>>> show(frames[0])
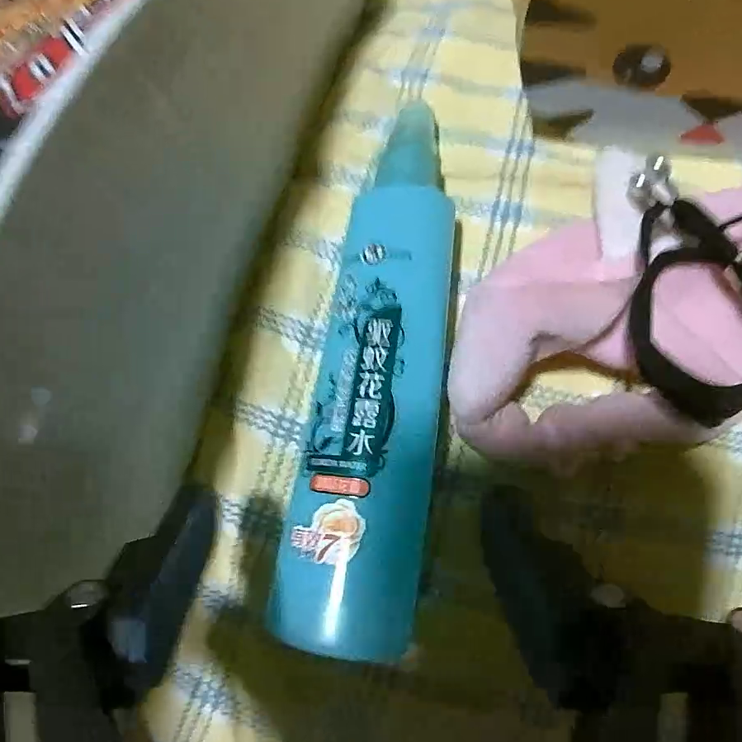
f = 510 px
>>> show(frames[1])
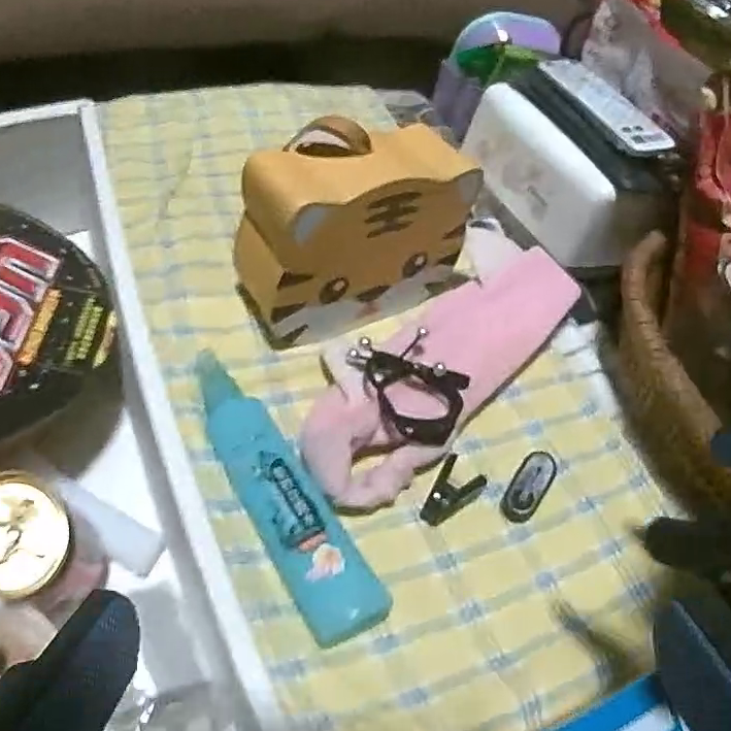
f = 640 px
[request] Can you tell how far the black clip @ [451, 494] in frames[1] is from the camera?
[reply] 32.5 centimeters
